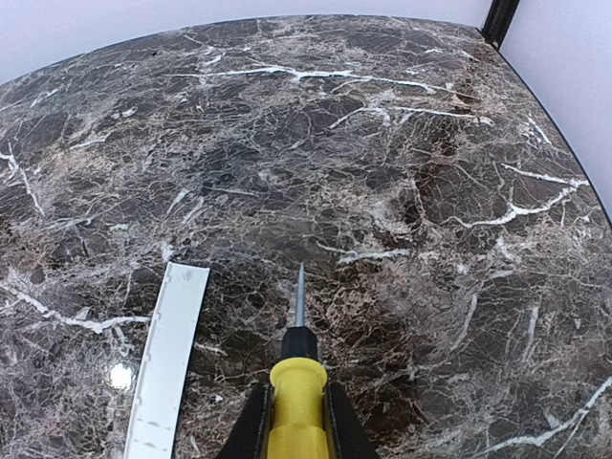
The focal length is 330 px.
> Of point (351, 351) and point (157, 79), which one is farther from the camera?
point (157, 79)
> Of point (479, 115) and point (125, 25), which one is farther from the camera?
point (125, 25)
> Of point (368, 201) and point (425, 83), which one is farther from the camera?
point (425, 83)
> How far is point (510, 162) from me, looking through this camera in cm? Roughly is fine.
around 25 cm
> How far is it from point (157, 79) over to point (479, 115) in cm? Roughly is fine.
around 33 cm
